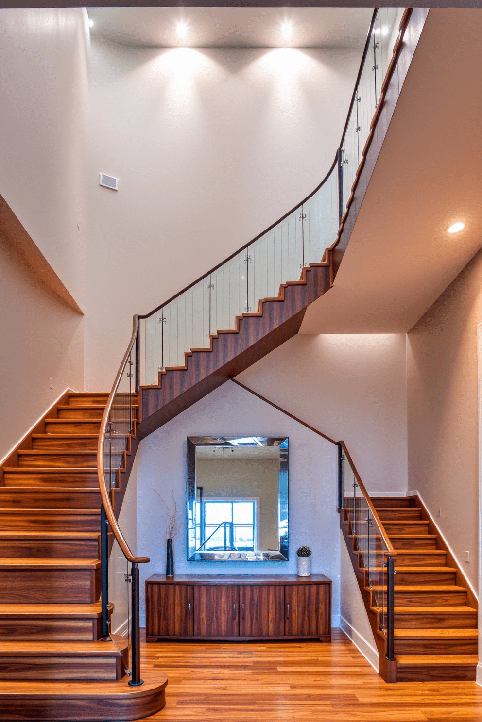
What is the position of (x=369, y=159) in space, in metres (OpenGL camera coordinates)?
(1.04, 1.63, -4.98)

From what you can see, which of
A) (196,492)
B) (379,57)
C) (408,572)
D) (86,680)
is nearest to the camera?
(86,680)

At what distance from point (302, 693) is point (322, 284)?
13.3 feet

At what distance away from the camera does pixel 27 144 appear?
6078 mm

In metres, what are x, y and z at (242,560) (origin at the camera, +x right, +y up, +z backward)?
(0.02, -2.52, -7.77)

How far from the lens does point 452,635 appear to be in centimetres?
573

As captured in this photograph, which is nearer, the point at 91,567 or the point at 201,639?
the point at 91,567

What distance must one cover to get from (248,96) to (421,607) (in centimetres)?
760

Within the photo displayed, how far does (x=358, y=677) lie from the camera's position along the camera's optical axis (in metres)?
5.51

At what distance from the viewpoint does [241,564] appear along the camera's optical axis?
7.84 metres

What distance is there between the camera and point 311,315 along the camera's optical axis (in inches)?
303

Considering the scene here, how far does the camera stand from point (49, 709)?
13.4 ft

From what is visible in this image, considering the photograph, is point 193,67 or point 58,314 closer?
point 58,314

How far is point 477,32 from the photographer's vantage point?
3209 mm

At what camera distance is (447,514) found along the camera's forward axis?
6.84 metres

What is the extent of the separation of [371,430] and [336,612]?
2.44 metres

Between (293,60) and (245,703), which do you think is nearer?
(245,703)

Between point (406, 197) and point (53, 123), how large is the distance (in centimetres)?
437

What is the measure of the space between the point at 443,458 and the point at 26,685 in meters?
4.84

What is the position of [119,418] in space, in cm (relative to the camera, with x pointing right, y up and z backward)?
(-122, -58, -620)

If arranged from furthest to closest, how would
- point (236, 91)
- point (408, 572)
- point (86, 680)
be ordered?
point (236, 91), point (408, 572), point (86, 680)

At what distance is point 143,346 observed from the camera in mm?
7371

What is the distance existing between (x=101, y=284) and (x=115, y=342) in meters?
0.89
